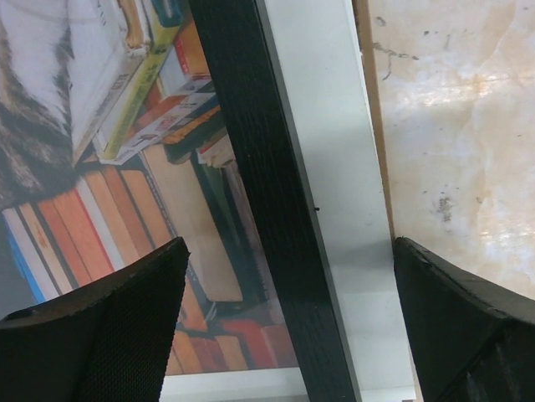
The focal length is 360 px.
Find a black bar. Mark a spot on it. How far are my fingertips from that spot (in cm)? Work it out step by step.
Where the fingertips would meet: at (291, 248), depth ~ 14.9 cm
Black bar: at (234, 37), depth ~ 12.6 cm
Forward = object depth - fingertip depth = 12.6 - 14.9 = -2.3 cm
Right of the fingertips ~ -2.0 cm
Down from the fingertips ~ -7.7 cm
Distance = sqrt(forward**2 + right**2 + down**2) = sqrt((-2.3)**2 + (-2.0)**2 + (-7.7)**2) = 8.3 cm
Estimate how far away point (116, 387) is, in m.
0.088
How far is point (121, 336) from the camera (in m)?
0.090
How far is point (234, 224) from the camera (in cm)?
15.8
